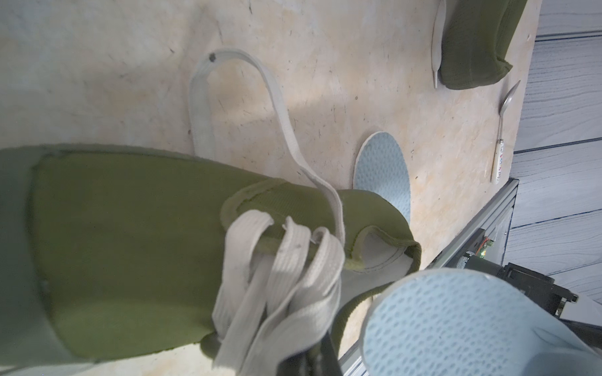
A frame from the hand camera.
Compute the depth of the point at (127,69) in camera coordinates. Reply in plain English. Answer: It's 10.9 cm away.
Compute the depth of the point at (340,123) in camera coordinates. Reply in plain English. Answer: It's 19.5 cm away.
Compute the depth of the point at (192,108) in camera coordinates. Reply in plain English. Answer: It's 12.8 cm away.
Compute the depth of the point at (430,232) in camera coordinates. Reply in plain English. Answer: It's 35.0 cm away.
Compute the depth of the point at (414,45) in camera coordinates. Reply in plain English. Answer: It's 22.7 cm away.
Compute the depth of the point at (333,14) in camera coordinates. Reply in plain English. Answer: It's 16.8 cm away.
How far does the point at (315,132) lie from the point of view of this shot? Reply in plain English. Answer: Roughly 18.1 cm from the viewpoint.
If you stretched a string from the point at (414,45) straight to the point at (192,108), how long would it be? Reply in plain English. Answer: That's roughly 22.0 cm.
